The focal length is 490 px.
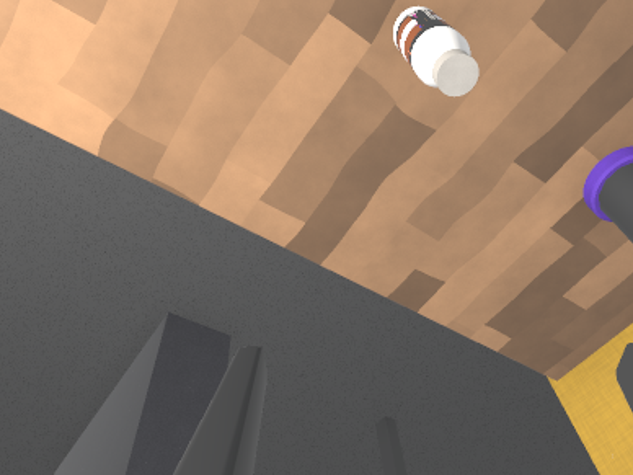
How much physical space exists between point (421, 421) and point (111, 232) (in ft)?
4.186

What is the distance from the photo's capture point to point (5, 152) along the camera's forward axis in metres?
1.132

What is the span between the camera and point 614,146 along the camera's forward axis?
516 mm

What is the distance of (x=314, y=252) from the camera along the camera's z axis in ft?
1.890

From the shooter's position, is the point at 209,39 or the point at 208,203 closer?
the point at 209,39

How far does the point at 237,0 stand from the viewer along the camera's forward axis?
16.34 inches

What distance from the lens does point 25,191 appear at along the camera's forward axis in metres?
1.191

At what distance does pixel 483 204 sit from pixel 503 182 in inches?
1.34

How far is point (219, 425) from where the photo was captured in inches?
3.65

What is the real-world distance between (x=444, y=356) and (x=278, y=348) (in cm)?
55.3

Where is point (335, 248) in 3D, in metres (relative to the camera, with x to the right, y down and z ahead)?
(0.023, 0.013, 0.575)

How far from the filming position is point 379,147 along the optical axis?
0.502 meters

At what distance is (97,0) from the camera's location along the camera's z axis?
41.1 cm

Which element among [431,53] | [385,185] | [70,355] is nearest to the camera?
[431,53]

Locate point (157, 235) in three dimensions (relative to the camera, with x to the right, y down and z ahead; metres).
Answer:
(-0.400, -0.005, 1.285)

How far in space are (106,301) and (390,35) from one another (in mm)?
1207
